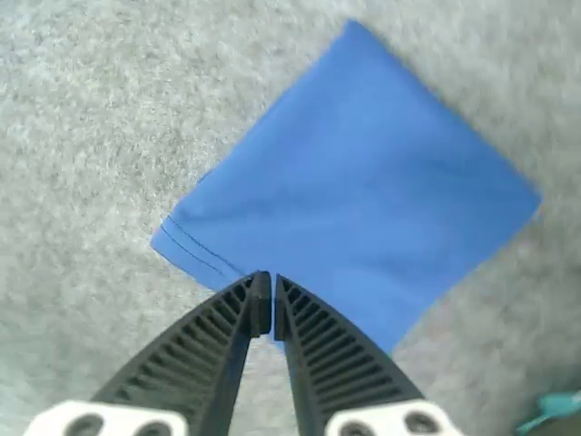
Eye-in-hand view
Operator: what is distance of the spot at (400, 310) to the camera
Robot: It's 24.7 cm away.
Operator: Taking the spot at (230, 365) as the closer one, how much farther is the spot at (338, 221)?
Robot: Estimated 14.8 cm.
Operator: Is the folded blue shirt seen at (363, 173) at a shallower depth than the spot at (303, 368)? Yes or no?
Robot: no
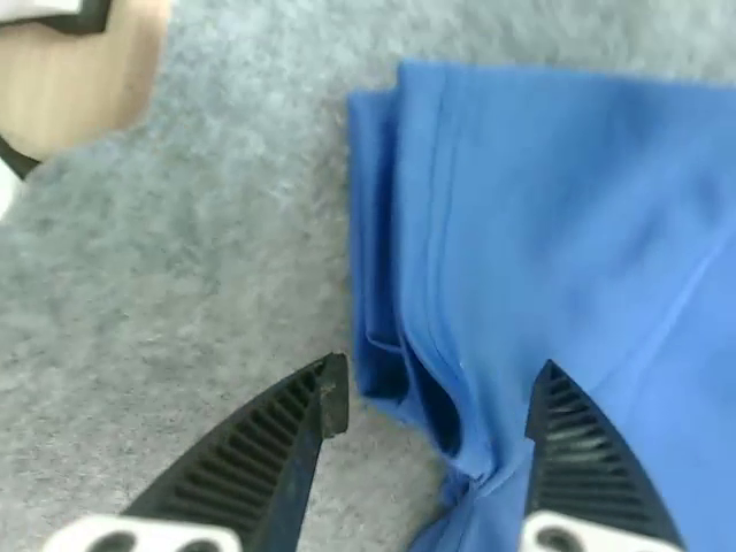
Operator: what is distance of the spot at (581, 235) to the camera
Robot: It's 15.0 cm away.
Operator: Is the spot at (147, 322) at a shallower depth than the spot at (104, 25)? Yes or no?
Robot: no
